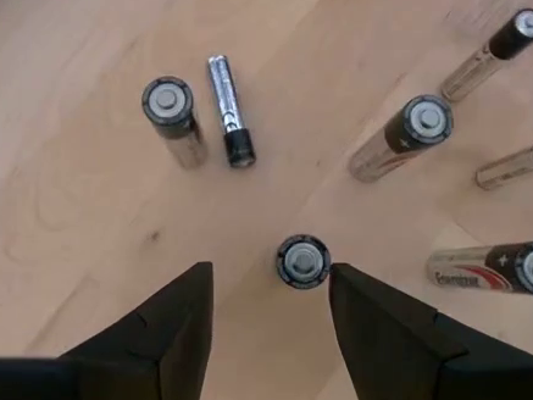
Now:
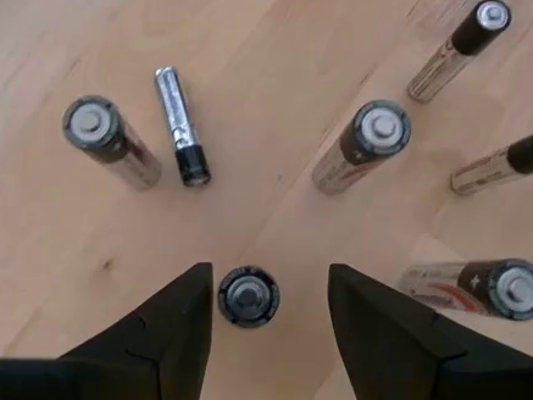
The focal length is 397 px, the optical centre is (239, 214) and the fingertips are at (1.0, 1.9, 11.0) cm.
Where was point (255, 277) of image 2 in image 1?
[310, 244]
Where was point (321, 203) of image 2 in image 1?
[355, 189]
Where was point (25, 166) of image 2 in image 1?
[81, 140]
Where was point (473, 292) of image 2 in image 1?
[500, 270]
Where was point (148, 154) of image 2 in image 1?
[202, 135]
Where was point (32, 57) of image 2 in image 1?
[91, 39]
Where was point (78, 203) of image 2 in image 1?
[130, 177]
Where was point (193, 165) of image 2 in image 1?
[241, 147]
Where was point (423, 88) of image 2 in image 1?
[456, 88]
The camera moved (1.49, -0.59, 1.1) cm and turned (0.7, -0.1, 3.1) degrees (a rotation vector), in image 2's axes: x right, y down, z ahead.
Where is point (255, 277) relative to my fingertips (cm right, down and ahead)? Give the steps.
Same point in image 1: (310, 244)
Lens distortion: small
Corrected for the turn = (310, 244) rotated by (-0.7, 0.1, -3.1) degrees = (312, 245)
Parallax in x = 312 - 255 = 57 px
Pixels from centre = 312 - 239 = 73 px
Depth = (focal length * move right - pixels from centre * move ahead) / parallax = (397 * 1.49 - 73 * 1.1) / 57 = (591.53 - 80.3) / 57 = 511.23 / 57 = 9.0 cm
Right of the camera = (x - centre x) * depth / focal length = (255 - 239) * 9.0 / 397 = 0.4 cm
Down from the camera = (y - centre y) * depth / focal length = (277 - 214) * 9.0 / 397 = 1.4 cm
Offset = (right, down, depth) - fingertips = (0.4, 1.4, 9.0) - (1.0, 1.9, 11.0) = (-0.6, -0.5, -2.0) cm
Between the fingers? maybe
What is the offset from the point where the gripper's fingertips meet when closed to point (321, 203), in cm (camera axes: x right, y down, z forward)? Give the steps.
Same point in image 1: (355, 189)
Lens distortion: small
Corrected for the turn = (355, 189) rotated by (-0.7, 0.1, -3.1) degrees = (354, 188)
Parallax in x = 354 - 321 = 33 px
Pixels from centre = 354 - 239 = 115 px
Depth = (focal length * move right - pixels from centre * move ahead) / parallax = (397 * 1.49 - 115 * 1.1) / 33 = (591.53 - 126.5) / 33 = 465.03 / 33 = 14.1 cm
Right of the camera = (x - centre x) * depth / focal length = (321 - 239) * 14.1 / 397 = 2.9 cm
Down from the camera = (y - centre y) * depth / focal length = (203 - 214) * 14.1 / 397 = -0.4 cm
Offset = (right, down, depth) - fingertips = (2.9, -0.4, 14.1) - (1.0, 1.9, 11.0) = (1.9, -2.3, 3.1) cm
Between the fingers? no
